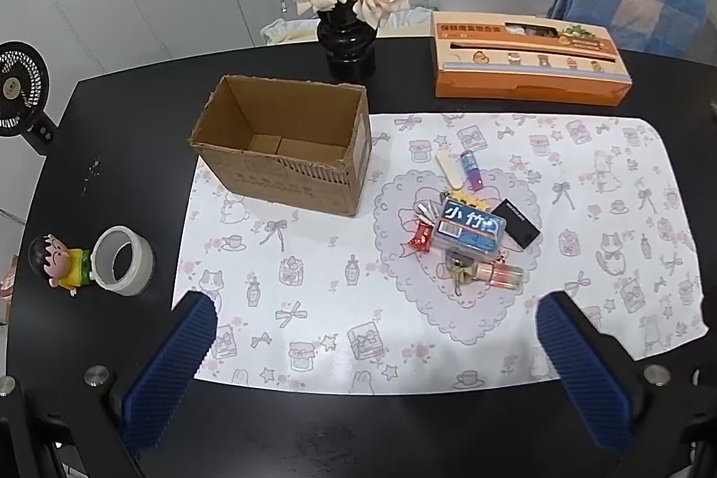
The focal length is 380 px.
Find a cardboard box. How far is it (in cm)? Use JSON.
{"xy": [293, 143], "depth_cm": 55.8}
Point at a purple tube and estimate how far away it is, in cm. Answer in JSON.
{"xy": [469, 165], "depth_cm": 51.6}
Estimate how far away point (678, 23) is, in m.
0.682
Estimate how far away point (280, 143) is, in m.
0.559
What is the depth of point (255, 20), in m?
1.433
